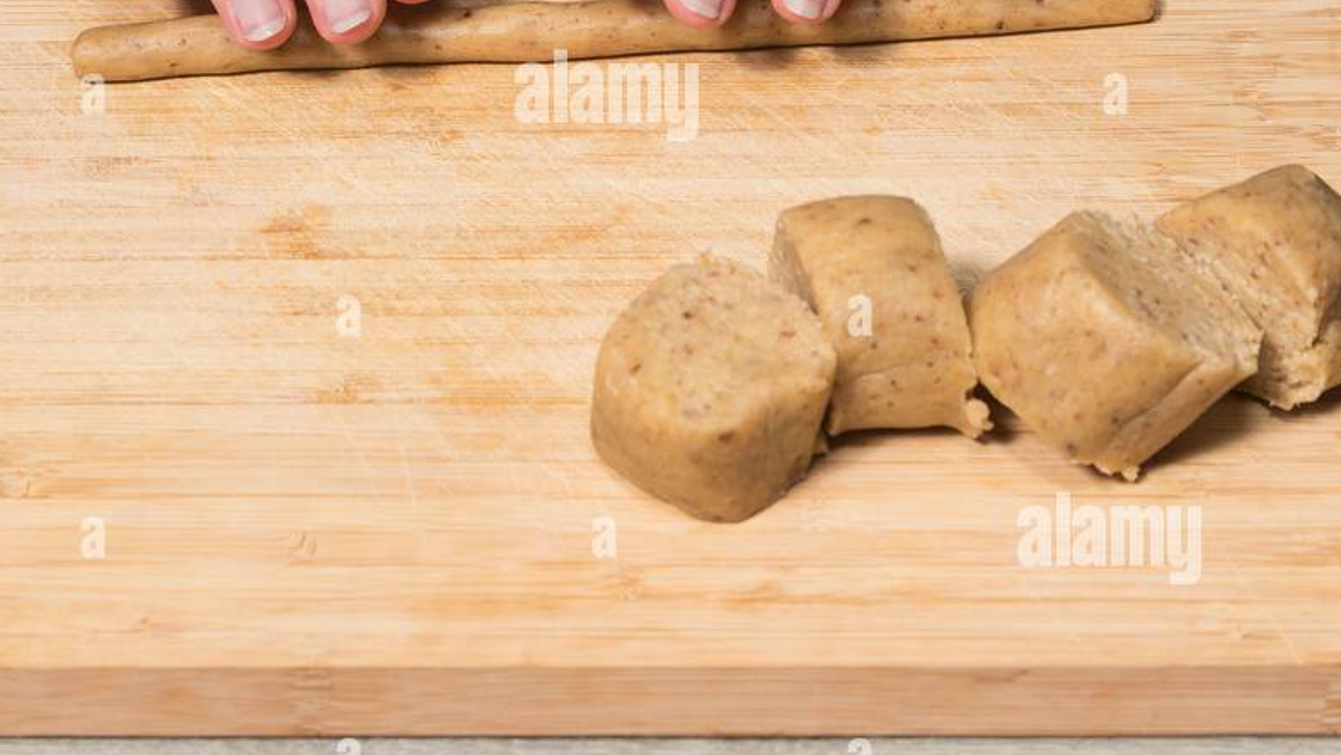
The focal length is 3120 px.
Grasp planning: width of the cut dough chunk located at (1108, 340)? 5.9cm
Distance between the rolled dough log located at (619, 26) and the cut dough chunk located at (1108, 340) please 16.4cm
What's the depth to the cut dough chunk located at (1108, 340)? 62.7cm
Give me the depth of the rolled dough log located at (619, 26). 74.0cm
